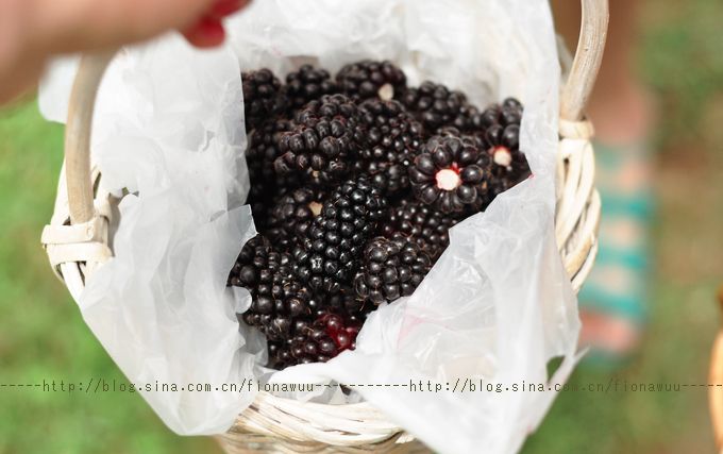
For the spot at pixel (535,147) versus the spot at pixel (618,379), the deeper object is the spot at pixel (618,379).
The depth at the teal sandal is eighty-two centimetres.
Measured from the camera, the spot at pixel (292,205) is fifty-five centimetres away.
Straight-line distance, the teal sandal seen at (619,252) to the spot at pixel (213,212): thirty-nine centimetres.
Along the camera's viewing axis, the spot at pixel (213,212) is fifty-three centimetres out.
